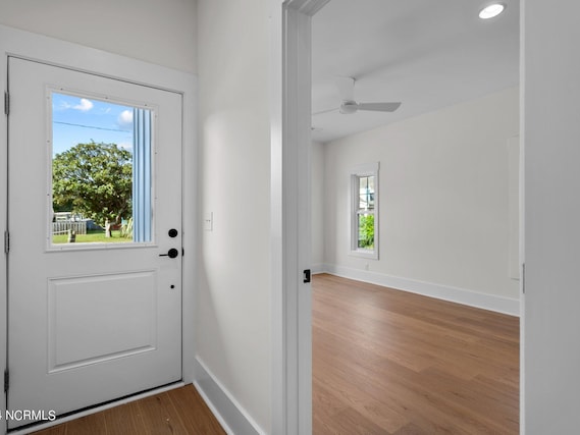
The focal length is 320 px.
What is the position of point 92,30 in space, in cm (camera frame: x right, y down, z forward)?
(-120, -114, 193)

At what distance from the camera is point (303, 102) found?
1.34m

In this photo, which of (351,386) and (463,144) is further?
(463,144)

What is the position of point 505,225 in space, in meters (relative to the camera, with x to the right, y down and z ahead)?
(2.53, 0.10, 3.74)

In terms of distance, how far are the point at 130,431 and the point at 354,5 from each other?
9.87ft

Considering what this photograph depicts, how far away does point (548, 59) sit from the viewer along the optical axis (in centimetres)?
56

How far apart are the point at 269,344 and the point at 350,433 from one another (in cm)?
81

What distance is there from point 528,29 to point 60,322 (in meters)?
2.40

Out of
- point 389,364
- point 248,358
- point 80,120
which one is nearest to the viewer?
point 248,358

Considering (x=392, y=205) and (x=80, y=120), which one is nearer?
(x=80, y=120)

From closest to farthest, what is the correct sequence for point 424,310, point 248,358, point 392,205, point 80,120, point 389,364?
1. point 248,358
2. point 80,120
3. point 389,364
4. point 424,310
5. point 392,205

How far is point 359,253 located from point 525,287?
17.2 ft

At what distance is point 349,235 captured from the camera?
597 centimetres

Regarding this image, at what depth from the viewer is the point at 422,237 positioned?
4688mm

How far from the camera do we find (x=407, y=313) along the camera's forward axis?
383cm

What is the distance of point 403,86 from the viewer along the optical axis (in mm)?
3586

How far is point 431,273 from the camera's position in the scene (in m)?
4.57

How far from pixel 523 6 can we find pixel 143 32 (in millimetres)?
2194

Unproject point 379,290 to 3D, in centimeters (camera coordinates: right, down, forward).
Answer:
(140, 115, 496)

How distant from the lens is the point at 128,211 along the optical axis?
6.77 ft

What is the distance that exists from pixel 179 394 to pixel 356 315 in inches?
89.0

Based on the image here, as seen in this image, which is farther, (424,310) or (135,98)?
(424,310)

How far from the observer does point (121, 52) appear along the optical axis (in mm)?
2014
